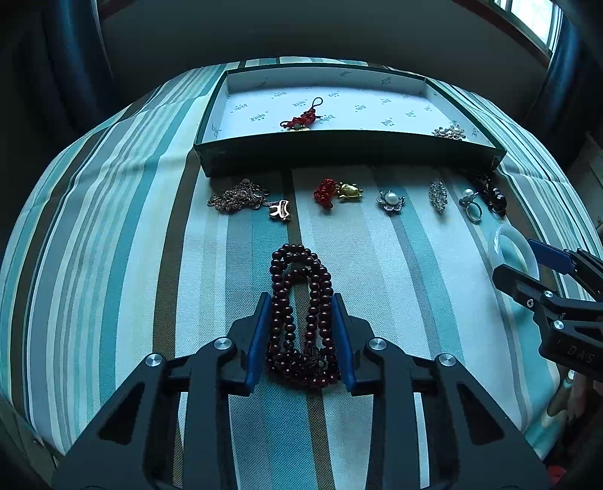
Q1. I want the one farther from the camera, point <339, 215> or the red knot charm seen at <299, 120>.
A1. The red knot charm seen at <299, 120>, I'd say.

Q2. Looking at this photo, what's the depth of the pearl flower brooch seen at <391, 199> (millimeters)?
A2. The pearl flower brooch seen at <391, 199> sits about 164 millimeters away.

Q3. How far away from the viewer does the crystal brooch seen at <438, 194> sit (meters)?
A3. It's 0.169 meters away.

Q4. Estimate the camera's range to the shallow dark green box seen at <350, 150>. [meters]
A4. The shallow dark green box seen at <350, 150> sits about 0.176 meters away.

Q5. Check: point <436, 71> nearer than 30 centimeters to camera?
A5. no

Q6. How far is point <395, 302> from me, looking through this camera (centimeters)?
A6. The depth is 13.0 centimeters.

